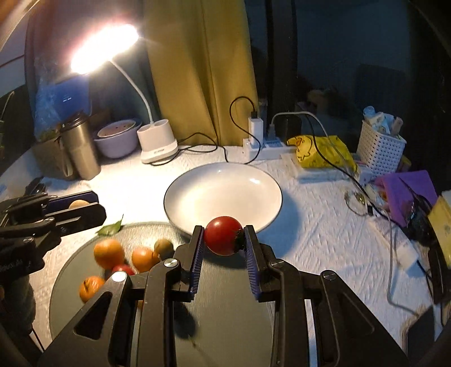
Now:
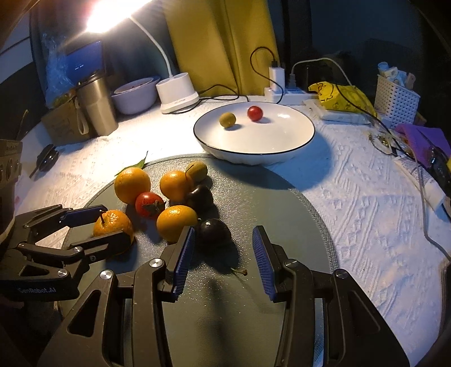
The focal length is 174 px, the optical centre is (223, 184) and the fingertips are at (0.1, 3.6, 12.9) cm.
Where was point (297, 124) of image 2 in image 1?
[266, 193]
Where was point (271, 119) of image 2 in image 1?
[240, 187]
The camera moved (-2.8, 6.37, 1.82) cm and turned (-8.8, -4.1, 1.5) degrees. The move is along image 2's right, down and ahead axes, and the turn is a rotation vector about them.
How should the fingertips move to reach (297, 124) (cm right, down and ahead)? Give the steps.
Match in image 1: (266, 193)
Lens distortion: too large to triangulate
Depth ~ 24.7 cm
Right of the camera ~ 11.8 cm
Down from the camera ~ -9.5 cm
Offset = (right, down, depth) - fingertips = (11.8, -9.5, 24.7) - (0.1, 3.6, 12.9) = (11.7, -13.1, 11.8) cm
Between the fingers? no
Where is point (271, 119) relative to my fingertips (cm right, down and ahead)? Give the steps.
Match in image 1: (240, 187)
Lens distortion: too large to triangulate
Depth ~ 28.2 cm
Right of the camera ~ 8.4 cm
Down from the camera ~ -11.3 cm
Offset = (right, down, depth) - fingertips = (8.4, -11.3, 28.2) - (0.1, 3.6, 12.9) = (8.3, -14.9, 15.3) cm
Between the fingers? no
